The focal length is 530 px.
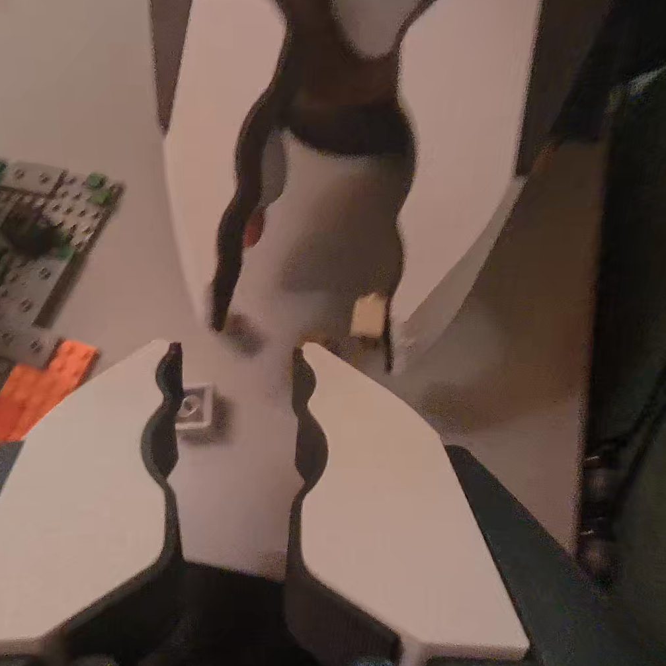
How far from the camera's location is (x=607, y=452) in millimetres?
175

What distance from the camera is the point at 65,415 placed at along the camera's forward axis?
0.090 m

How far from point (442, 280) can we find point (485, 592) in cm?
8.2

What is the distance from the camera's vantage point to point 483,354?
0.188 metres

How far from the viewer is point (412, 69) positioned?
0.425ft

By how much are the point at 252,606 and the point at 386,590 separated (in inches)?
3.46

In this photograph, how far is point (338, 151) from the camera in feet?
0.768

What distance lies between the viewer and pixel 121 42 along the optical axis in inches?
11.77

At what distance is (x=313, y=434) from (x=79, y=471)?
0.041m

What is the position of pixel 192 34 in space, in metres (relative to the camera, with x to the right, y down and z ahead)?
(-0.037, -0.074, 0.138)

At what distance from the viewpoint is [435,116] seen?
0.131 meters

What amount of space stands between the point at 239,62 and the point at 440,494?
11.3cm

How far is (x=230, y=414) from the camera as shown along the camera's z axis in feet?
0.611

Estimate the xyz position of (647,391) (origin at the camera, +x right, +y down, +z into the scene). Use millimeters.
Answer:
(86, 19, 168)

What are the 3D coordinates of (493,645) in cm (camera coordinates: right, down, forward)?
(1.8, 3.7, 6.3)

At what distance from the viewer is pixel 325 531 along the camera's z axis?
0.075 meters
